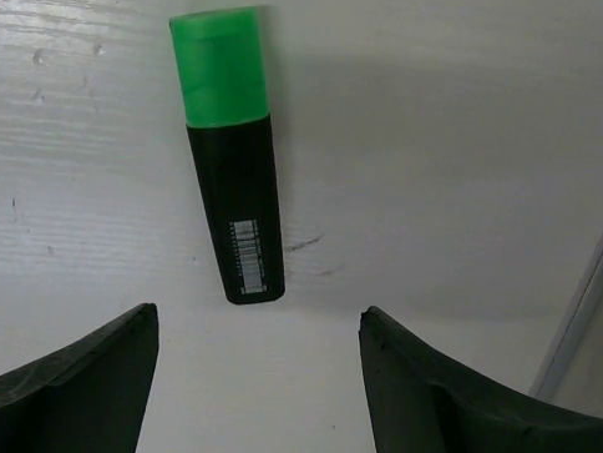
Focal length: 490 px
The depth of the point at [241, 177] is 163 mm.
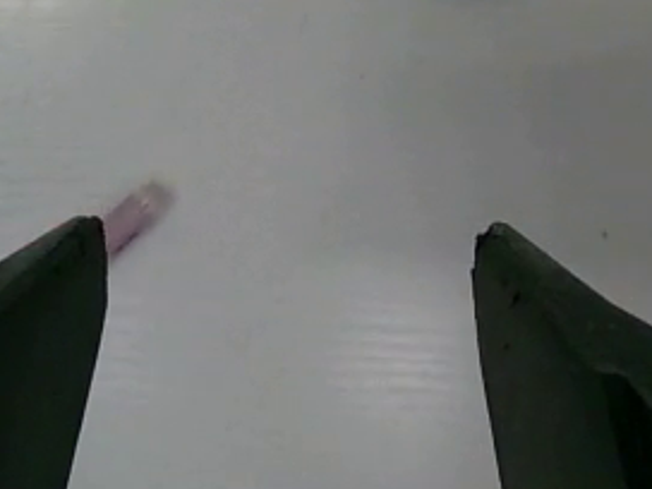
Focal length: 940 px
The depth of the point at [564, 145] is 302 mm.
